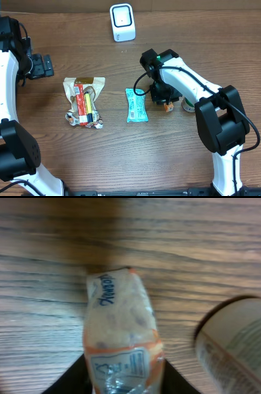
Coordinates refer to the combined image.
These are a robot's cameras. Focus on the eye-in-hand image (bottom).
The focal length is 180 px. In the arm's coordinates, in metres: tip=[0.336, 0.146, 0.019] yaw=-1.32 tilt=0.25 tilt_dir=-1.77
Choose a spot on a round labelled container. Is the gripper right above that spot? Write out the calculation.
Round labelled container: pixel (248, 345)
Going straight down, the gripper lands at: (116, 330)
Error right in the picture ≈ 0.066 m
Error up in the picture ≈ 0.008 m, ignoring height (the point only appears below the landing spot because of the viewpoint)
Picture right, in the arm's axes = (cos(yaw), sin(yaw)) = (cos(-1.32), sin(-1.32)) = (0.248, -0.969)
Picture up, in the arm's axes = (-sin(yaw), cos(yaw)) = (0.969, 0.248)
Move = error right × picture right + error up × picture up = 0.066 × (0.248, -0.969) + 0.008 × (0.969, 0.248) = (0.024, -0.062) m
Target = tip + move = (0.336, 0.146) + (0.024, -0.062) = (0.360, 0.084) m
Distance to move = √(0.024² + (-0.062)²) = 0.066 m
Lined up (within 0.02 m)? 0.066 ≥ 0.02, so no
